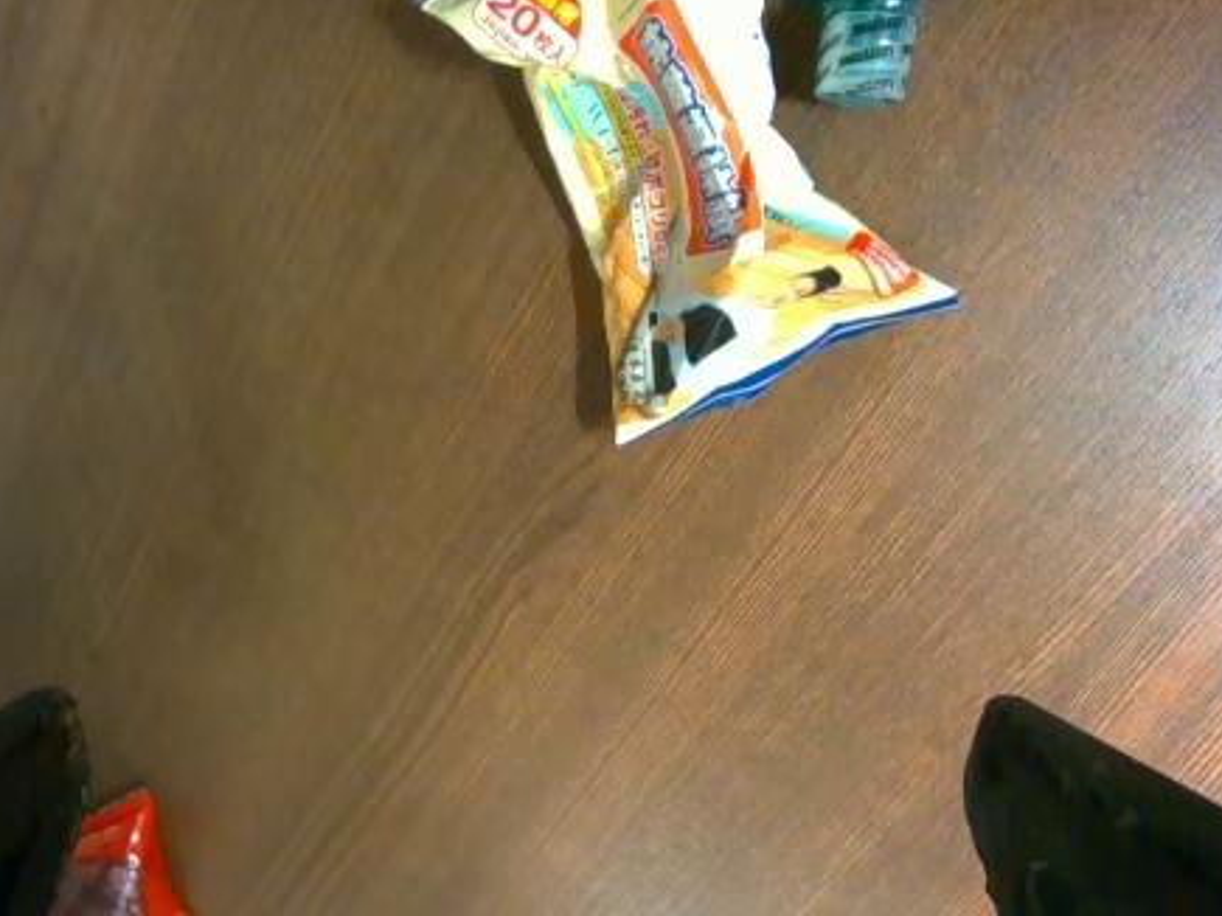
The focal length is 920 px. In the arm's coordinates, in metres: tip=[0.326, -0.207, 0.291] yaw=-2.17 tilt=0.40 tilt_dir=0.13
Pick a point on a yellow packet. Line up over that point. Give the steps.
Yellow packet: pixel (608, 1)
Going straight down, the gripper lands at: (724, 401)
Error right in the image ≈ -0.038 m
Error up in the image ≈ 0.142 m
Image right, in the arm's axes = (cos(yaw), sin(yaw)) = (cos(-2.17), sin(-2.17)) = (-0.564, -0.826)
Image up, in the arm's axes = (-sin(yaw), cos(yaw)) = (0.826, -0.564)
Move = error right · image right + error up · image up = -0.038 · (-0.564, -0.826) + 0.142 · (0.826, -0.564) = (0.139, -0.049) m
Target = tip + move = (0.326, -0.207) + (0.139, -0.049) = (0.465, -0.256) m
Distance to move = √(0.139² + (-0.049)²) = 0.147 m
Lined up before the move (within 0.02 m)? 0.147 ≥ 0.02, so no
